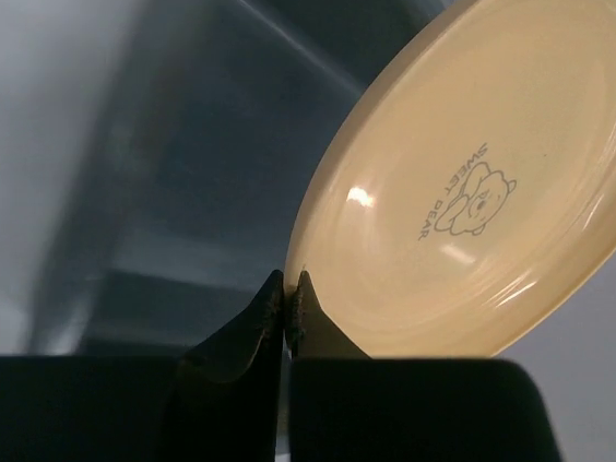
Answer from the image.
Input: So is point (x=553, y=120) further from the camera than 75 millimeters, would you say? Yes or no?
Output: yes
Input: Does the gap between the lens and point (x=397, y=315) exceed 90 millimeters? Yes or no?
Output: yes
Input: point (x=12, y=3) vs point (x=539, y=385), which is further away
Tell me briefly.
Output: Looks like point (x=539, y=385).
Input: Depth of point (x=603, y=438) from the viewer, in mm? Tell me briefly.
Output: Maybe 740 millimeters.
